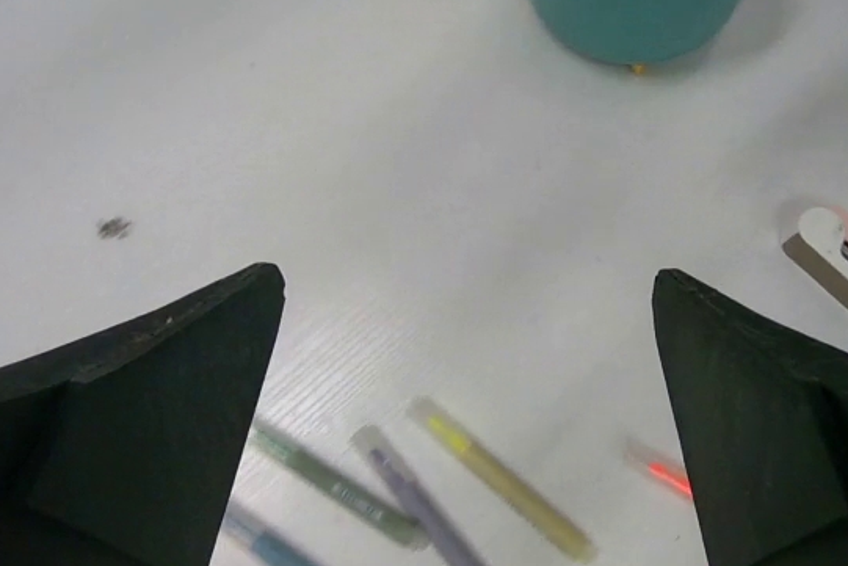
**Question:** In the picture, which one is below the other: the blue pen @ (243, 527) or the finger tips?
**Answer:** The blue pen @ (243, 527).

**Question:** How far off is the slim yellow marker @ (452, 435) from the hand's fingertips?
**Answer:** 8.1 inches.

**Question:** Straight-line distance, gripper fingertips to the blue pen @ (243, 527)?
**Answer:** 10.0 inches.

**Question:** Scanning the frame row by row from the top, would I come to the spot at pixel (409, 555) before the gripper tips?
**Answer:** No.

